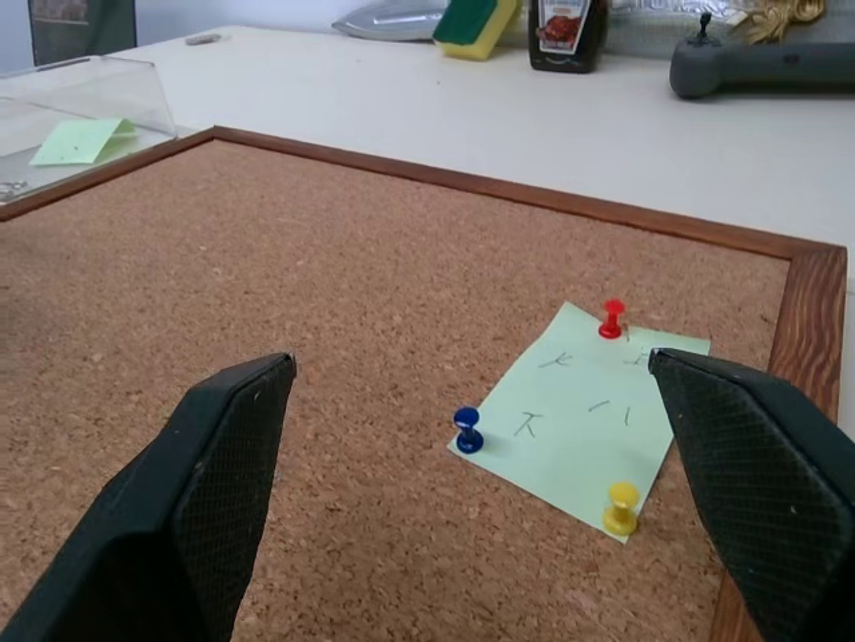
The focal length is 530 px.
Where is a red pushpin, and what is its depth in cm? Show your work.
Pixel: (613, 317)
Endpoints: (609, 339), (614, 298)
Span in pixels = √((614 - 609)² + (339 - 298)²) = 41 px
Real span ≈ 1.5 cm
Distance = focal length · real span / span in pixels = 530 · 1.5 / 41 = 19.4 cm
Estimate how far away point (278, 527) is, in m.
0.133
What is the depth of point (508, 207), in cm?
26.4
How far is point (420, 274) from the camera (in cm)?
21.9
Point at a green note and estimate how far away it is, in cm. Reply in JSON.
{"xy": [575, 408], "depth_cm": 15.6}
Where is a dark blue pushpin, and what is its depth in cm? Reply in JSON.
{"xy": [465, 430], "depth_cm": 14.5}
